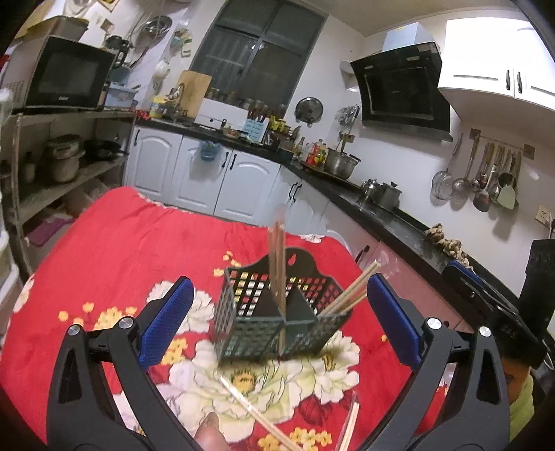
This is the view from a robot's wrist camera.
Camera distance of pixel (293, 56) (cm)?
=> 186.7
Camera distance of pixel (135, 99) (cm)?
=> 134.8
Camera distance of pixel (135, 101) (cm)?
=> 120.8
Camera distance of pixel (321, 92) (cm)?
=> 201.0
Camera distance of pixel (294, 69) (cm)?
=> 194.1
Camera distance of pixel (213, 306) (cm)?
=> 32.5
